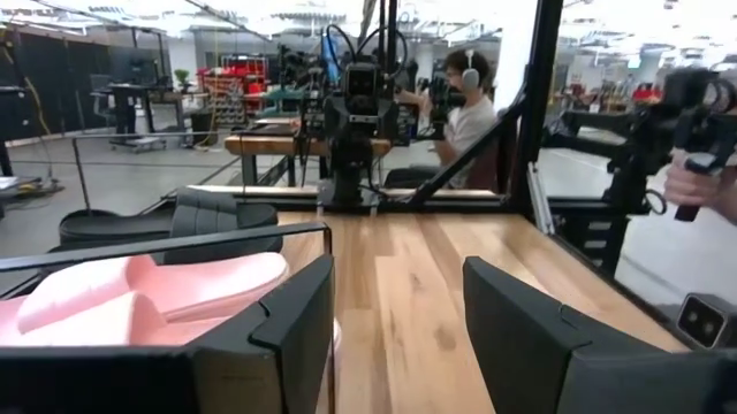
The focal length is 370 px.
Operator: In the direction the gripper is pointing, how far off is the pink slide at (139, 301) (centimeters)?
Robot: The pink slide at (139, 301): 13.4 cm.
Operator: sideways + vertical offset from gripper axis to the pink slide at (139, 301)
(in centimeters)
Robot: The alignment correction needed for the pink slide at (139, 301) in the gripper's frame is 17.9 cm to the left and 10.0 cm down.
